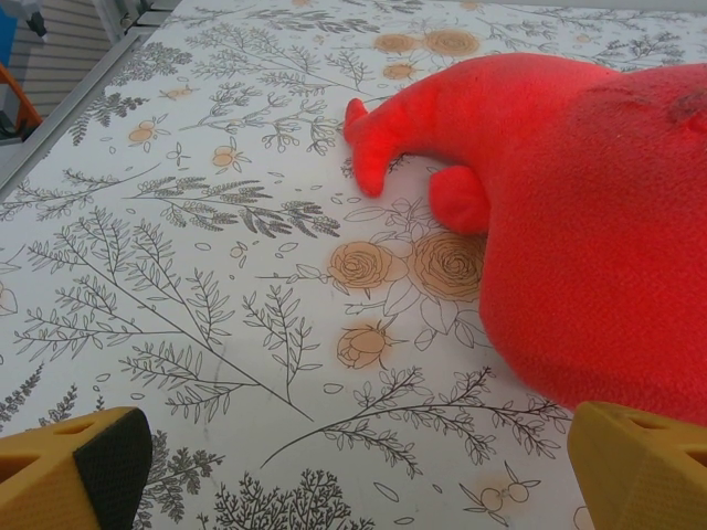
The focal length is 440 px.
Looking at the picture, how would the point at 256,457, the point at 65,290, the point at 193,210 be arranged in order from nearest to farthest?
1. the point at 256,457
2. the point at 65,290
3. the point at 193,210

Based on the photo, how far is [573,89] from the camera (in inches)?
6.02

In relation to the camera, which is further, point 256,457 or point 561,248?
point 256,457

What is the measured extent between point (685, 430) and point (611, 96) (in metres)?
0.09

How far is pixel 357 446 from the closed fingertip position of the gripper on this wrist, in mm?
61

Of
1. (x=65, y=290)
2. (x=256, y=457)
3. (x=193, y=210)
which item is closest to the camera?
(x=256, y=457)

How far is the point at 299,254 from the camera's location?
7.81 inches

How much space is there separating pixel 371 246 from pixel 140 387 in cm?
11.1

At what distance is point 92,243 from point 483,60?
0.651 feet

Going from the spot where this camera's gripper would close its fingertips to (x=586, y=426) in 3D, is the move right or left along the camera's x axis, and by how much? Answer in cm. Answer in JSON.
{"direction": "right", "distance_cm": 4.6}

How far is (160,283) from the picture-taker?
0.19 meters

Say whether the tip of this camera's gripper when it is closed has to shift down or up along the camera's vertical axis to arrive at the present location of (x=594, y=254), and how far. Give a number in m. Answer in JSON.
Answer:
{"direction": "up", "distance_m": 0.038}

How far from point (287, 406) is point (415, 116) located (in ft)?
0.46

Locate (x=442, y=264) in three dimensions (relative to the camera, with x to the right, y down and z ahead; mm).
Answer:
(42, 0, 194)

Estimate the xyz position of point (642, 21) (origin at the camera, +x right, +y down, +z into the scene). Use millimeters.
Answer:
(224, -186, 329)

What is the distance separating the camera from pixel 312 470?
143 millimetres

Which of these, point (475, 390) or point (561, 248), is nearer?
point (561, 248)

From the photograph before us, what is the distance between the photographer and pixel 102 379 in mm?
163

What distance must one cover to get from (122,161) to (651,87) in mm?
241

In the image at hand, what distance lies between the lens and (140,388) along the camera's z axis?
0.529 ft

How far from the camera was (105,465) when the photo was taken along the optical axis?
0.08 m

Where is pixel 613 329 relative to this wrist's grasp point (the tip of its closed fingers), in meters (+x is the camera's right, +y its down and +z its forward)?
(0.063, -0.019, 0.013)

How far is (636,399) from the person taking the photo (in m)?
0.11

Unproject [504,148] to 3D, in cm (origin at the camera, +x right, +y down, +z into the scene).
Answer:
(5.8, -4.4, 16.3)

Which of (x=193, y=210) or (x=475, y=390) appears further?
(x=193, y=210)

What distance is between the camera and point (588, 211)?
111 millimetres

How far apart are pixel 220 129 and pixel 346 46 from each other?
0.12 m
